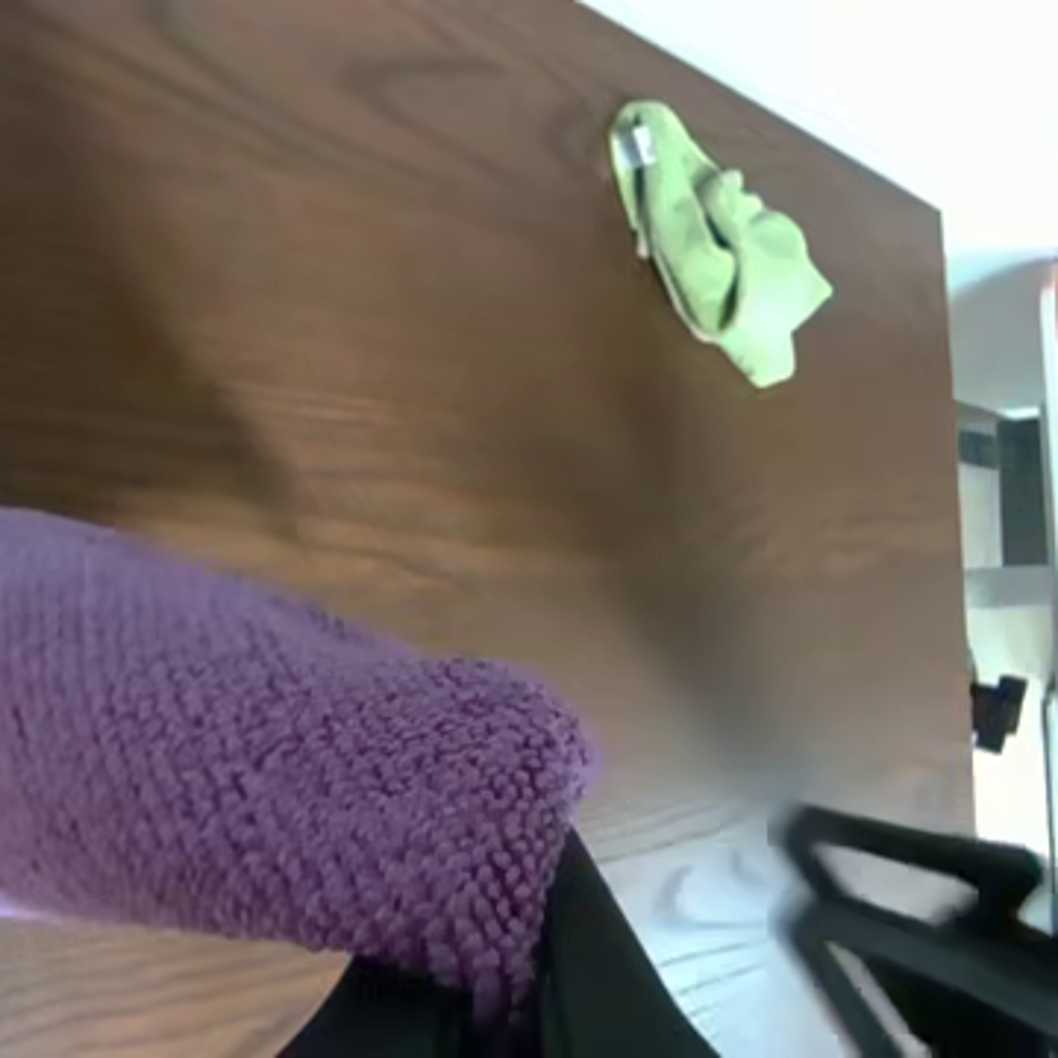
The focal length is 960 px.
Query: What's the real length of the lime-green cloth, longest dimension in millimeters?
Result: Approximately 169 mm.
